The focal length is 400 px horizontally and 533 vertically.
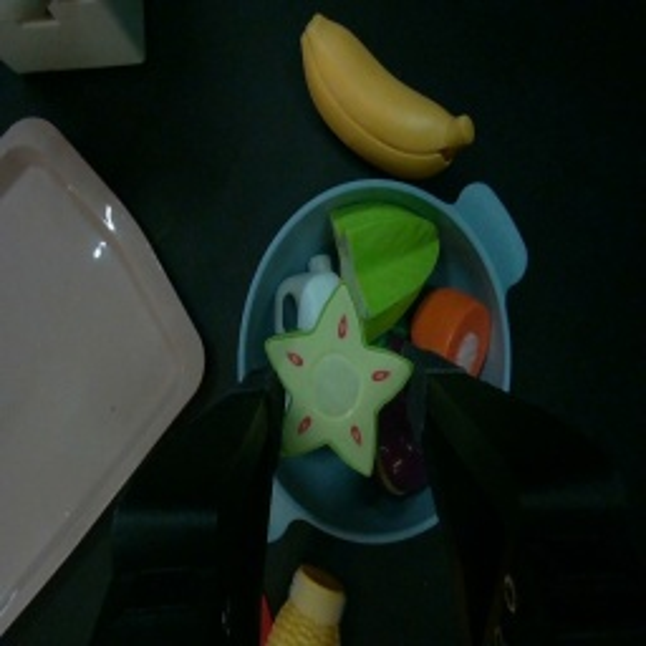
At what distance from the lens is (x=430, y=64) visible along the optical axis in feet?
0.755

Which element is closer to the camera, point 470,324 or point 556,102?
point 470,324

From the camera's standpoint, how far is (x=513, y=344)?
0.727ft

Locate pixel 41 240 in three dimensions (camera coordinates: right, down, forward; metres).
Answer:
(-0.159, -0.034, 0.220)

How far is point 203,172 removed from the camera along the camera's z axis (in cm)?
22.6

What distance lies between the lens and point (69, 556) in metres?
0.211

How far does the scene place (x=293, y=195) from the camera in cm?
22.5

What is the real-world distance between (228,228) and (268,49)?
8.3 centimetres

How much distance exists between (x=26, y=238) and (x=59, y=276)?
25mm

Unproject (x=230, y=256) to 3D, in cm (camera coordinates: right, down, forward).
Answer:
(-5.3, -2.7, 22.3)

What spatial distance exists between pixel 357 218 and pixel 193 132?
4.63 inches

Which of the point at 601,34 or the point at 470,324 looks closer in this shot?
the point at 470,324

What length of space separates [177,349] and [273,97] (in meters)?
0.121

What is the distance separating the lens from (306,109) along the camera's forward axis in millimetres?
228

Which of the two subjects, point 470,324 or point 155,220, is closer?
point 470,324

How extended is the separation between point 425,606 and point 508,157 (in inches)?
7.63

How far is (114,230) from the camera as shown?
0.219m

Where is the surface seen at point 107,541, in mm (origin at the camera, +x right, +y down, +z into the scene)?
(-118, 90, 213)

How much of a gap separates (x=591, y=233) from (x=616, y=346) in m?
0.050

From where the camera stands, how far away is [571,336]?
0.222m

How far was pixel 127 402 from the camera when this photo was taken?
0.706ft
